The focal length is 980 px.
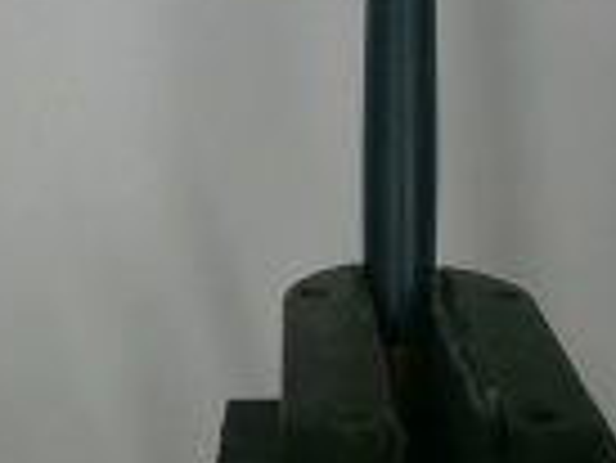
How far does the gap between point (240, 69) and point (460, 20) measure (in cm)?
3.5

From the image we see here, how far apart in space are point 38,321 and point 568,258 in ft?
0.271

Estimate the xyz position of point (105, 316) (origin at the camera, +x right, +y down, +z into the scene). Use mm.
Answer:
(-31, 13, 149)

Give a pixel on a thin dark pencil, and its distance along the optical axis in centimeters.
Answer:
(402,24), 8.4 centimeters

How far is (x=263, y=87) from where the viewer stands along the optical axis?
152 millimetres

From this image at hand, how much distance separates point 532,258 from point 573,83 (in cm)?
2.8

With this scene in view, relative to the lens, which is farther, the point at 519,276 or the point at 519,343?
the point at 519,276

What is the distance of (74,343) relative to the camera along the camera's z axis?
0.488ft

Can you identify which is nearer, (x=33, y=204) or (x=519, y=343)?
(x=519, y=343)

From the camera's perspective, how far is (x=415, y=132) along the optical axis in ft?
0.274

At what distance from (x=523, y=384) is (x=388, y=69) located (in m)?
0.029

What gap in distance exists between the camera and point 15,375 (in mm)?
148

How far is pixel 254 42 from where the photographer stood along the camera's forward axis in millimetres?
152

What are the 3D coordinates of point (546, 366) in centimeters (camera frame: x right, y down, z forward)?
(2.0, 1.1, 8.2)

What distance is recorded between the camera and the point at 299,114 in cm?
15.2

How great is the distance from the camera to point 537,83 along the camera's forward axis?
154 millimetres

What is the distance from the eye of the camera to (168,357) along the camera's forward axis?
0.490 ft
